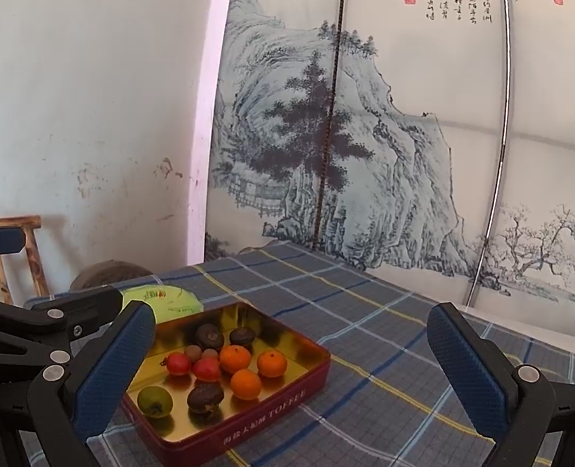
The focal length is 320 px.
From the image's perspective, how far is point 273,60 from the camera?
969 millimetres

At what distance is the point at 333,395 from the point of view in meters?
0.374

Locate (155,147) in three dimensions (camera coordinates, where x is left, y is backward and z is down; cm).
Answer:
(48.9, -110.1, -31.2)

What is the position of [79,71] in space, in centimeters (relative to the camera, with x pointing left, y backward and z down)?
(66.3, -77.4, -49.7)

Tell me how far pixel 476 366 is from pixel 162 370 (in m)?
0.390

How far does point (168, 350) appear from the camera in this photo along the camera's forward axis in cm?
40.7

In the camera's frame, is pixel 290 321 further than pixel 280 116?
No

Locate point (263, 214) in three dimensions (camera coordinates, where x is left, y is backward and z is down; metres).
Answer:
(0.080, -1.101, -0.063)

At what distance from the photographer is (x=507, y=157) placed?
0.662m

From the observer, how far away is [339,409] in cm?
34.9

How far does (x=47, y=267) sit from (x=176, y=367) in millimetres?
847

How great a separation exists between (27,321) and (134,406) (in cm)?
21.4

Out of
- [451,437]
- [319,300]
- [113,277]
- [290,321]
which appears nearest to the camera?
[451,437]

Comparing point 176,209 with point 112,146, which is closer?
point 112,146

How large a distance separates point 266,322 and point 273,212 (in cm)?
64.9

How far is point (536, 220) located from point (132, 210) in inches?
50.31

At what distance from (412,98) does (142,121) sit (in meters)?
0.892

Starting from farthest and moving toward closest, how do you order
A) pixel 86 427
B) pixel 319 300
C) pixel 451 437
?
pixel 319 300 > pixel 451 437 > pixel 86 427

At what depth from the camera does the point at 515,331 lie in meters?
0.538

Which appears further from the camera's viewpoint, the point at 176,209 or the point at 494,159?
the point at 176,209

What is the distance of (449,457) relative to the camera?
26.4cm

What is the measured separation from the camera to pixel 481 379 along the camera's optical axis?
73 mm

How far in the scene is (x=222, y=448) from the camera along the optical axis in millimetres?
261
